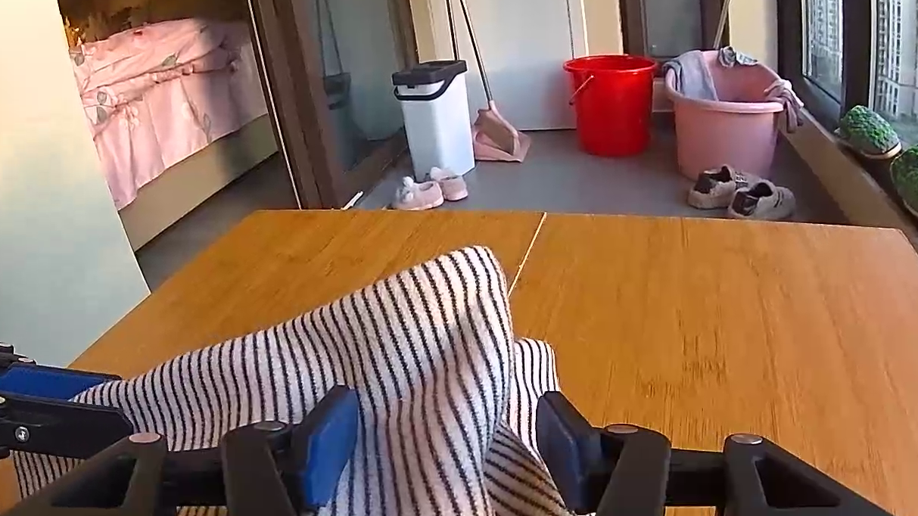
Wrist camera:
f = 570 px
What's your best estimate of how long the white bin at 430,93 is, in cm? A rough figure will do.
35 cm
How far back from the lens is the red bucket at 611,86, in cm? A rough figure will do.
178 cm
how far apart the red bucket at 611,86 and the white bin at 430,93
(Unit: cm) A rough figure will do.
62 cm
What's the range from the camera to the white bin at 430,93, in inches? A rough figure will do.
68 in
